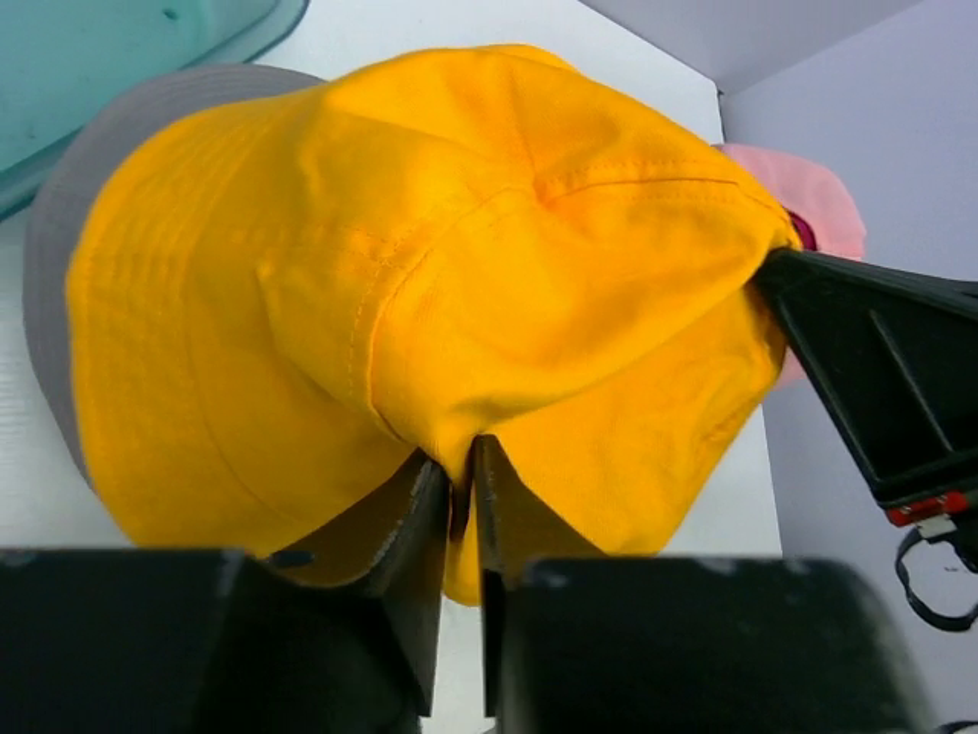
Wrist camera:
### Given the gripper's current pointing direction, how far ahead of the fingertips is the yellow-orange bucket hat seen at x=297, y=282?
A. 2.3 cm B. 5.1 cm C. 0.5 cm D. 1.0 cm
A

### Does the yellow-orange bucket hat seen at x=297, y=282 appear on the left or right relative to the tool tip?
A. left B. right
A

